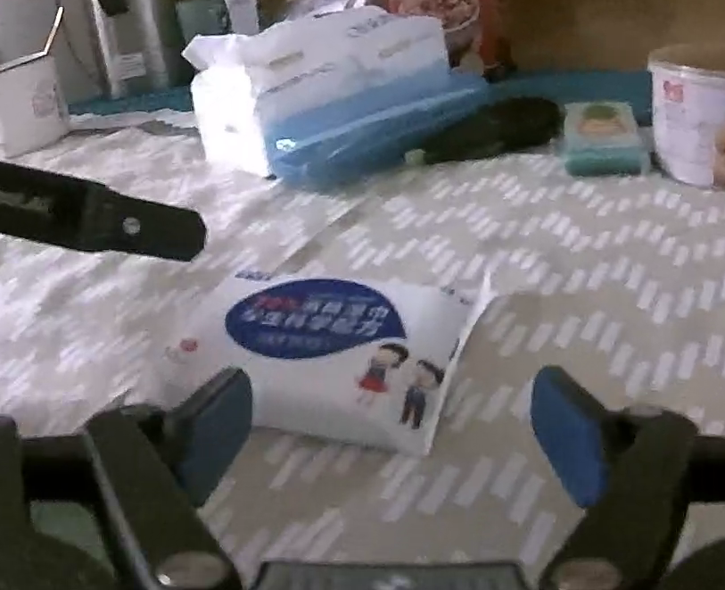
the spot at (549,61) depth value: 22.3 inches
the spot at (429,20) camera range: 16.1 inches
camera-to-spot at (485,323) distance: 8.7 inches
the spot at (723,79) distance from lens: 9.5 inches
